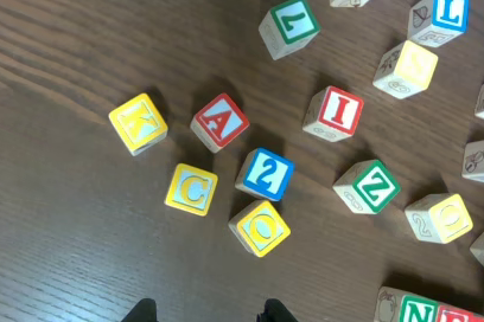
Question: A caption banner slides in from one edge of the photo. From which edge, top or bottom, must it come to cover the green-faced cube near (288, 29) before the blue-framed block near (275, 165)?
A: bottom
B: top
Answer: B

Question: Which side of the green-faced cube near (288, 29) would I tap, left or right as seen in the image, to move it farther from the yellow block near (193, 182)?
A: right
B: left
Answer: B

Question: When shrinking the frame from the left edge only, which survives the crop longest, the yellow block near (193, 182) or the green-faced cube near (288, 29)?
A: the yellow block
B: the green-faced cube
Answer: B

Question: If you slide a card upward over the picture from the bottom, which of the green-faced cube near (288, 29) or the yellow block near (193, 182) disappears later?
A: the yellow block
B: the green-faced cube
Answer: B

